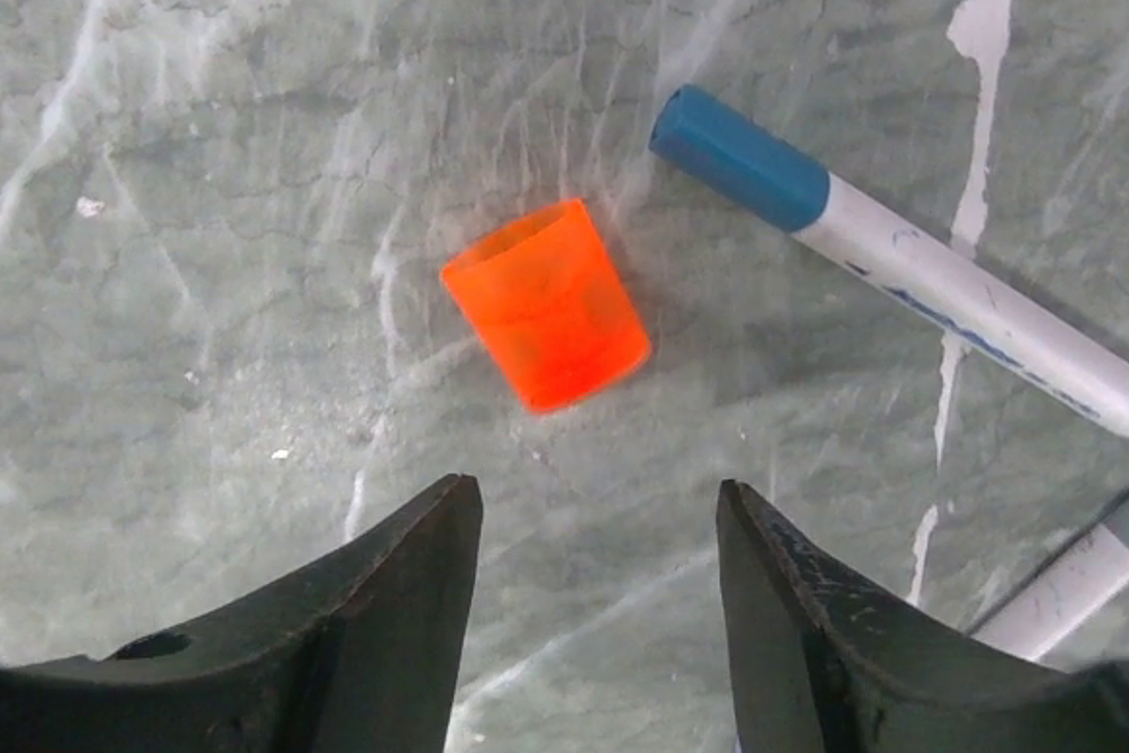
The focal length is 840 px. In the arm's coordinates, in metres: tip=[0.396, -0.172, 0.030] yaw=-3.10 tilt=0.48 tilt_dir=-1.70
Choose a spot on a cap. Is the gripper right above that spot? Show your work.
Cap: at (534, 284)
Spot straight below the gripper: (593, 438)
Gap right in the image ≈ -0.009 m
Gap up in the image ≈ 0.037 m
Image right, in the arm's axes = (cos(yaw), sin(yaw)) = (cos(-3.10), sin(-3.10)) = (-0.999, -0.042)
Image up, in the arm's axes = (-sin(yaw), cos(yaw)) = (0.042, -0.999)
Move = gap right * image right + gap up * image up = -0.009 * (-0.999, -0.042) + 0.037 * (0.042, -0.999) = (0.011, -0.037) m
Goal = tip + move = (0.396, -0.172) + (0.011, -0.037) = (0.407, -0.209) m
Distance to move = sqrt(0.011^2 + (-0.037)^2) = 0.039 m
Lined up (within 0.02 m)? 0.039 >= 0.02, so no
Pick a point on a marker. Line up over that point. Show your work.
Marker: at (710, 140)
Spot straight below the gripper: (593, 438)
Gap right in the image ≈ 0.020 m
Gap up in the image ≈ 0.060 m
Image right, in the arm's axes = (cos(yaw), sin(yaw)) = (cos(-3.10), sin(-3.10)) = (-0.999, -0.042)
Image up, in the arm's axes = (-sin(yaw), cos(yaw)) = (0.042, -0.999)
Move = gap right * image right + gap up * image up = 0.020 * (-0.999, -0.042) + 0.060 * (0.042, -0.999) = (-0.017, -0.061) m
Goal = tip + move = (0.396, -0.172) + (-0.017, -0.061) = (0.379, -0.233) m
Distance to move = sqrt((-0.017)^2 + (-0.061)^2) = 0.063 m
Lined up to begin with (within 0.02 m)? 0.063 >= 0.02, so no
